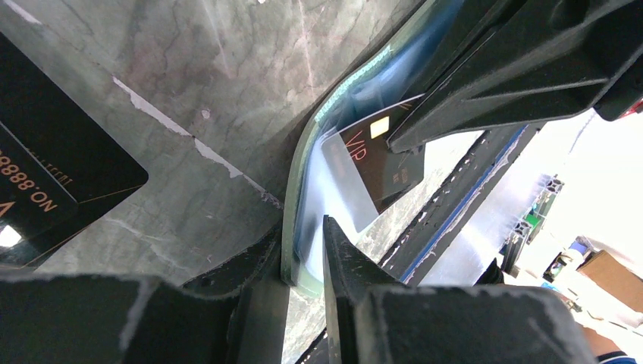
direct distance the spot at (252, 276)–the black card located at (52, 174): 5.1 cm
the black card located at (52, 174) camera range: 7.3 cm
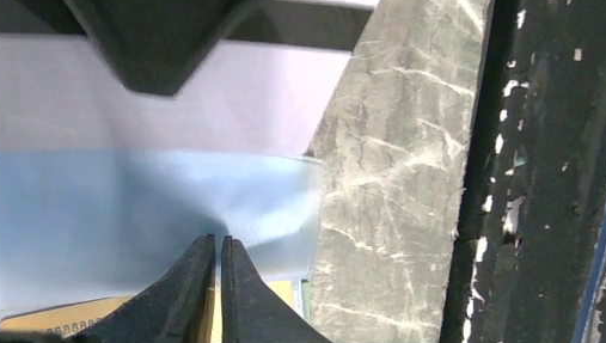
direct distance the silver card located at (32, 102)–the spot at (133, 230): 4.3 cm
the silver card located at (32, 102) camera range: 11.3 cm
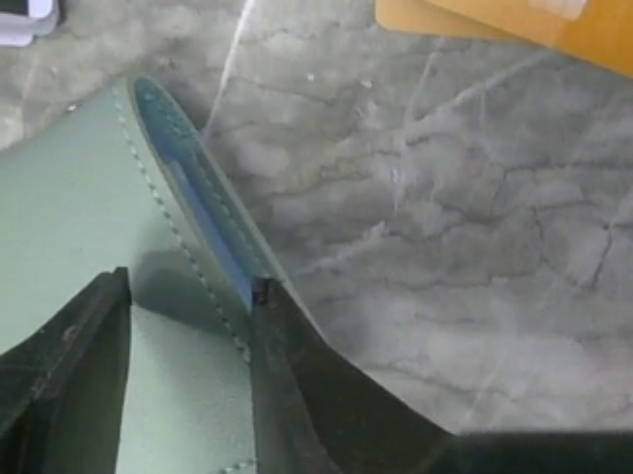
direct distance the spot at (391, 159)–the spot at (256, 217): 3.0 cm
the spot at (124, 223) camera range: 15.2 cm
